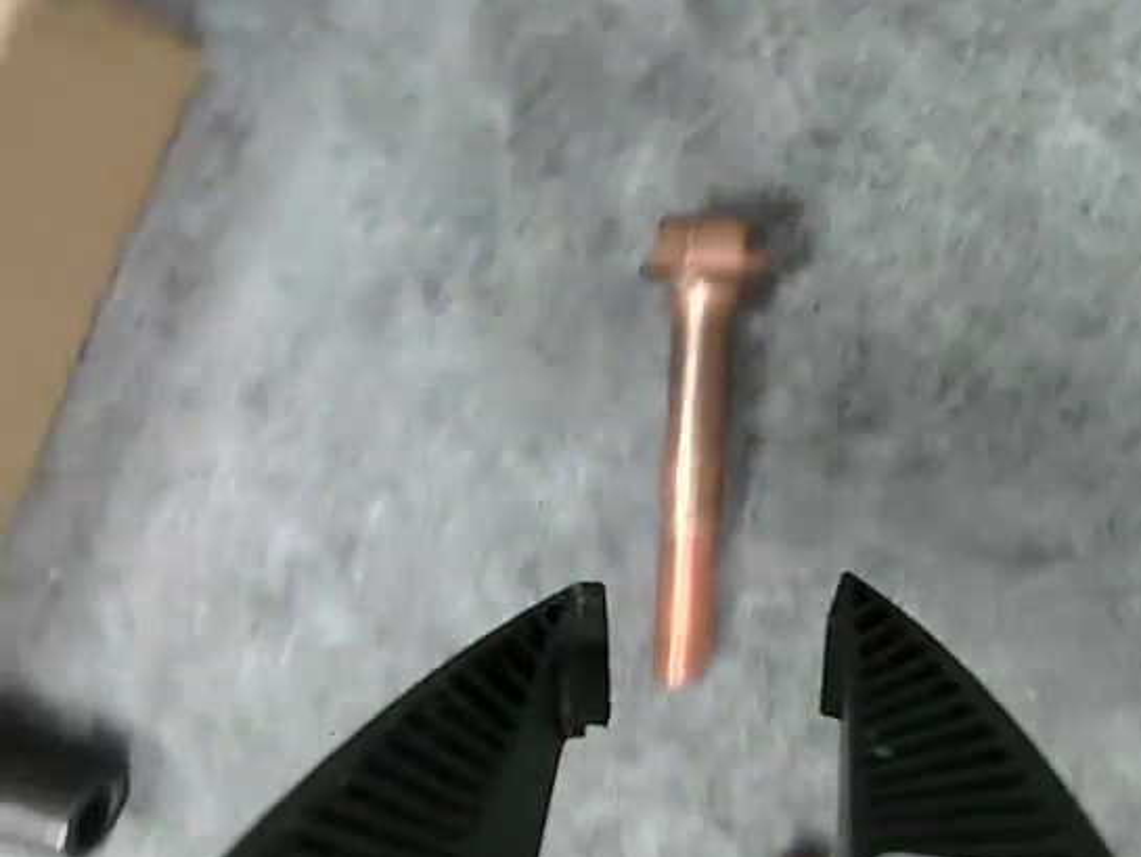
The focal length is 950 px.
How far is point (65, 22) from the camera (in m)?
0.131
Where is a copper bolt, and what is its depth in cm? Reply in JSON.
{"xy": [694, 457], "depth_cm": 15.7}
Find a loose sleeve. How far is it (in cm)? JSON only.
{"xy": [55, 793], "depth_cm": 18.1}
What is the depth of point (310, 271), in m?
0.165
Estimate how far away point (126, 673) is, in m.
0.187
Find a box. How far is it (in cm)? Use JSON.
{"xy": [59, 216], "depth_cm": 14.6}
